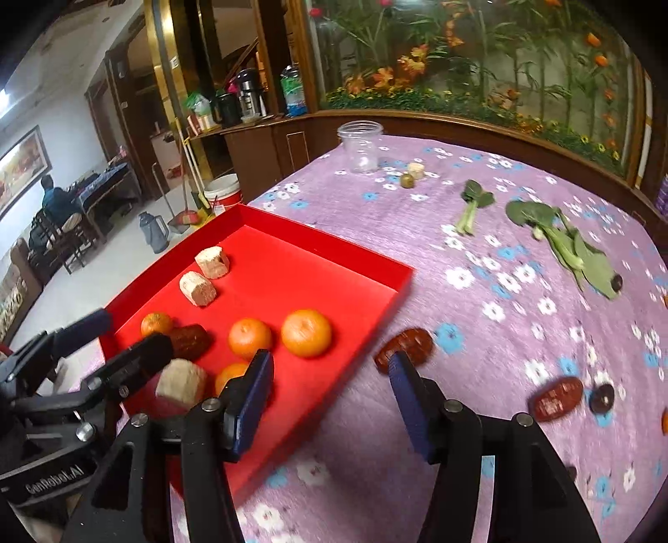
Q: distance from camera to the spot at pixel column 454, row 171?
A: 405 millimeters
Q: From where this photo was taken, how far away is the spot at pixel column 425, row 368?
A: 174 millimeters
Q: Now determine: the spot at pixel column 479, row 275 or the spot at pixel column 469, row 199, which is farther from the camera?
A: The spot at pixel column 469, row 199
Q: How far back from the lens is the spot at pixel column 150, row 181?
A: 2666 millimeters
Q: Determine the distance from the spot at pixel column 469, row 199 to the spot at pixel column 425, row 368.
A: 273 millimeters
Q: In terms of distance from the camera, by what margin does the spot at pixel column 303, row 133 exceed the spot at pixel column 126, row 336?
A: 1059 millimeters
